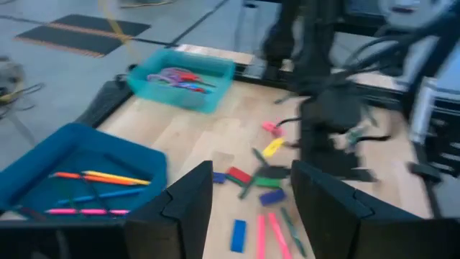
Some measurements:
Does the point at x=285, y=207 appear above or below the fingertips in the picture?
below
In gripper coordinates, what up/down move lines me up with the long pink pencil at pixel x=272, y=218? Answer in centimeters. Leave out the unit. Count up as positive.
-22.6
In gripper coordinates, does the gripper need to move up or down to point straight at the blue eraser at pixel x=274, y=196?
down
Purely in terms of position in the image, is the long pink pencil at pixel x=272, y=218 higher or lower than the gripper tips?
lower
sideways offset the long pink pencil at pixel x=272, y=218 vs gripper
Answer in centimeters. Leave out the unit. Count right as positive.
6.0
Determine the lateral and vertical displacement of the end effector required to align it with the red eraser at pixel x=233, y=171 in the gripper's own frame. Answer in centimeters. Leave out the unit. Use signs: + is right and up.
[-0.7, -18.3]
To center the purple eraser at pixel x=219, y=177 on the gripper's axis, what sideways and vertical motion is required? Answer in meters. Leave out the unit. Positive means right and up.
[-0.036, -0.188]
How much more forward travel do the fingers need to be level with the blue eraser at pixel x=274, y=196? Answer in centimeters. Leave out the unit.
27.0
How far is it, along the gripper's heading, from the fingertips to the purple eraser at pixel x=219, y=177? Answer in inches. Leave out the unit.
12.1
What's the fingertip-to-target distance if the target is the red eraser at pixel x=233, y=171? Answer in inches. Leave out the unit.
14.6
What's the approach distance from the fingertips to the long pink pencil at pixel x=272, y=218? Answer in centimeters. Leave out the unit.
23.5
